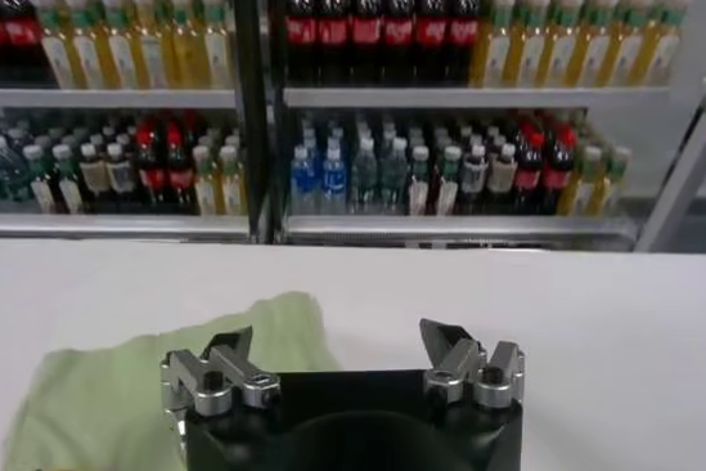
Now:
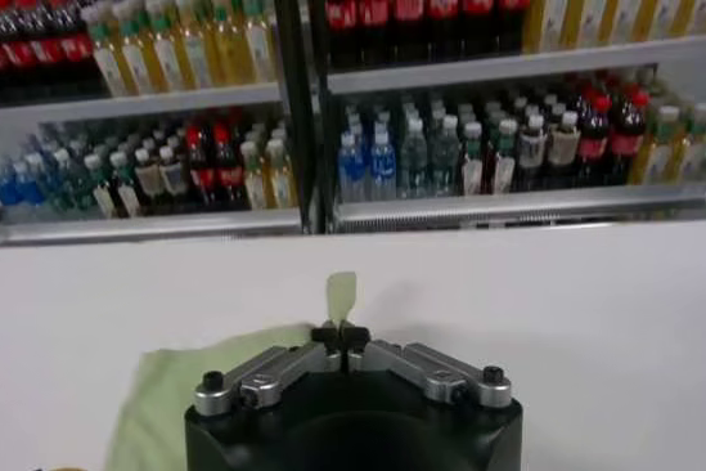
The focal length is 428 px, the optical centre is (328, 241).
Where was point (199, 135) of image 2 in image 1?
[151, 135]
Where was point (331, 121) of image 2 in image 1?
[286, 133]
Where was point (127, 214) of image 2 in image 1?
[68, 209]
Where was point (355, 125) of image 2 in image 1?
[309, 139]
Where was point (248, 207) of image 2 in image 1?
[197, 212]
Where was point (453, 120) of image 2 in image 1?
[402, 142]
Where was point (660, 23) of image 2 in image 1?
[587, 73]
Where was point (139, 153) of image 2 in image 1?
[85, 148]
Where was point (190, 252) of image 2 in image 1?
[124, 254]
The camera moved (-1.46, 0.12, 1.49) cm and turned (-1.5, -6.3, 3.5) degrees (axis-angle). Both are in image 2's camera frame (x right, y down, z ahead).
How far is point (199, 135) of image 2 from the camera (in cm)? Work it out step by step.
Same point in image 1: (151, 135)
Lens distortion: small
Without the rotation = (151, 135) rotated by (1.5, 6.3, -3.5) degrees = (197, 137)
Disparity in x = 197 − 199 = -2 px, too small to triangulate
Depth ≈ 109.3 cm
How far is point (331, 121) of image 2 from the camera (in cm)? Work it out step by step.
Same point in image 1: (286, 133)
Lens distortion: small
Without the rotation = (286, 133) rotated by (1.5, 6.3, -3.5) degrees = (326, 123)
Disparity in x = 326 − 331 = -5 px, too small to triangulate
Depth ≈ 101.0 cm
